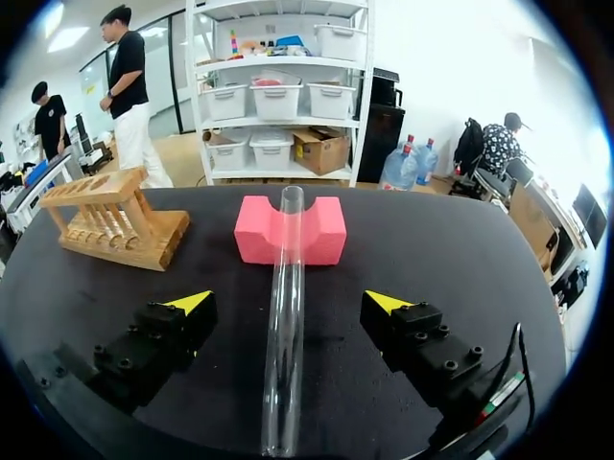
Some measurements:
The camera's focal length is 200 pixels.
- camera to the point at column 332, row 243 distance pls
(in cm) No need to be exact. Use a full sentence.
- Along the camera's viewing axis, the point at column 332, row 243 is 15 cm out.
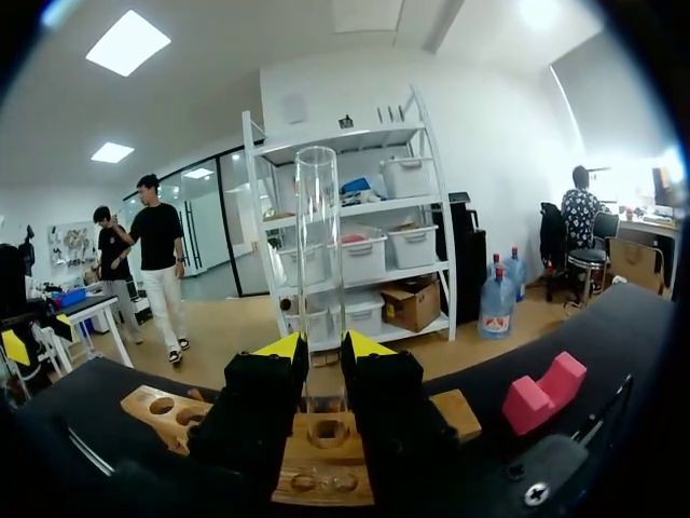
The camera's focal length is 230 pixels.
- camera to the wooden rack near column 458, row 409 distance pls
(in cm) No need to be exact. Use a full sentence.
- Along the camera's viewing axis, the wooden rack near column 458, row 409 is 8 cm out.
